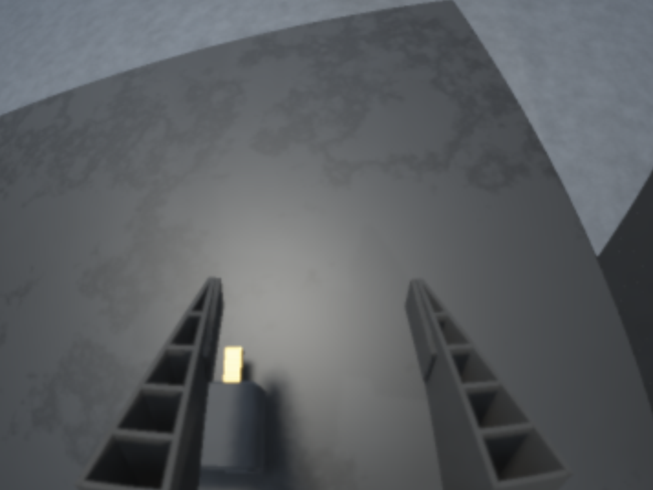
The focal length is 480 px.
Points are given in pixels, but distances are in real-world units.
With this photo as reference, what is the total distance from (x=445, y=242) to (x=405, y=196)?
3.1 centimetres

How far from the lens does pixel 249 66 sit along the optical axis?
0.29 metres

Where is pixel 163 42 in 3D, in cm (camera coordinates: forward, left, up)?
(156.7, 58.8, 73.1)

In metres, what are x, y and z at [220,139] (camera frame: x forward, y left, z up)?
(0.262, 0.060, 0.059)

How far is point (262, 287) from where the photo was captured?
0.21 m

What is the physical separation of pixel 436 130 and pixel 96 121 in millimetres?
218

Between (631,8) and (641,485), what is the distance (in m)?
1.84

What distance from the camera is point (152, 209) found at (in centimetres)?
24.3

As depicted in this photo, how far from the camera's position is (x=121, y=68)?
1530 millimetres

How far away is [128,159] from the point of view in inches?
10.43

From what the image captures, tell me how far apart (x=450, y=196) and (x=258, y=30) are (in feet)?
4.91

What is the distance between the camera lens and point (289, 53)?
29.2cm

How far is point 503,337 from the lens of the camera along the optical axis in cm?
18.6

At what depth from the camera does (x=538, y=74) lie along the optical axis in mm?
1241
